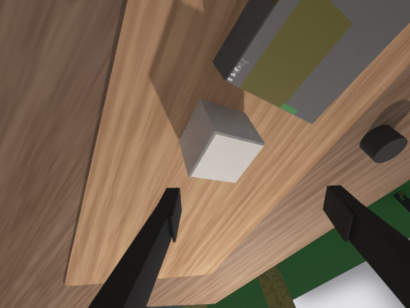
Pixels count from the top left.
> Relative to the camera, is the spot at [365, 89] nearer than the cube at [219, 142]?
No
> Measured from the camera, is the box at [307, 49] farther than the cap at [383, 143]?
No
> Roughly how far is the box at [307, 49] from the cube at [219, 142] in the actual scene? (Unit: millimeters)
roughly 79 millimeters
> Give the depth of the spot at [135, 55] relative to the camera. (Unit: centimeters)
Somewhere near 15.5 centimeters.
